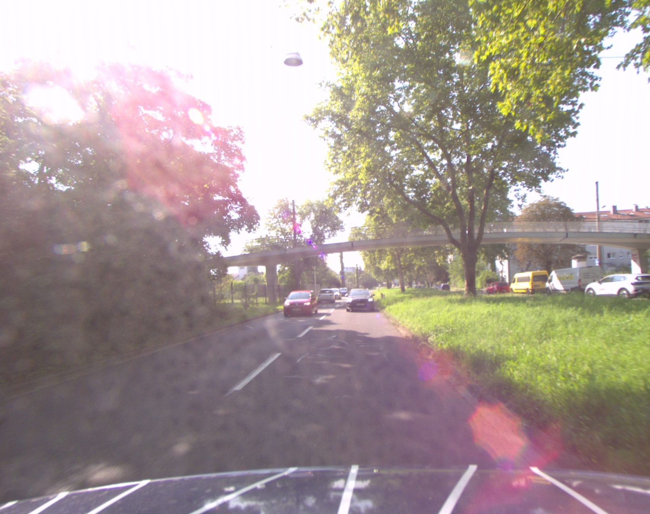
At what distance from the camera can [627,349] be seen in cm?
518

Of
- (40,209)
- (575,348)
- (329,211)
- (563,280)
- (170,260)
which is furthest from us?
(329,211)

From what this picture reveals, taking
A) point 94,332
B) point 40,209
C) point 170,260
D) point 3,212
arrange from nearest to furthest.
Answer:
1. point 3,212
2. point 40,209
3. point 94,332
4. point 170,260

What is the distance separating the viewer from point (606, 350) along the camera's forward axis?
17.0ft

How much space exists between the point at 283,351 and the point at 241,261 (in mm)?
25020

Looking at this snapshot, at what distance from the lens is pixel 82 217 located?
8157 mm

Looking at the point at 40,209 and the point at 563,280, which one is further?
the point at 563,280

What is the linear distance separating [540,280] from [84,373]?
128ft

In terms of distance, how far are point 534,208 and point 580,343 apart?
5003 centimetres

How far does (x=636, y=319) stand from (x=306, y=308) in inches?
577

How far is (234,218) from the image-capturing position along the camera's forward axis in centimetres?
1637

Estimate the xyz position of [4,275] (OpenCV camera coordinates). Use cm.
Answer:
(-531, 36, 636)

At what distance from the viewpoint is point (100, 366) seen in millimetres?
7904

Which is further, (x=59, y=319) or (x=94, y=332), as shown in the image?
(x=94, y=332)

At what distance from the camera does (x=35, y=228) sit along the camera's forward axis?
24.3 ft

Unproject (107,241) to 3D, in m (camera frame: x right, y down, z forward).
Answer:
(-4.95, -0.30, 8.64)

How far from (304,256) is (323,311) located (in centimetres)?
981

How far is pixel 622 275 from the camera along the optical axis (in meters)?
37.6

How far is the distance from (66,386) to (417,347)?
24.6 feet

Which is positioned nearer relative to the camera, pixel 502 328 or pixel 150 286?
pixel 502 328

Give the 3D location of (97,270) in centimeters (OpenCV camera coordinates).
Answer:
(-500, 34, 828)

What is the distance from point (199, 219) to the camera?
47.3 ft

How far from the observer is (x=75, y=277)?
7.77m
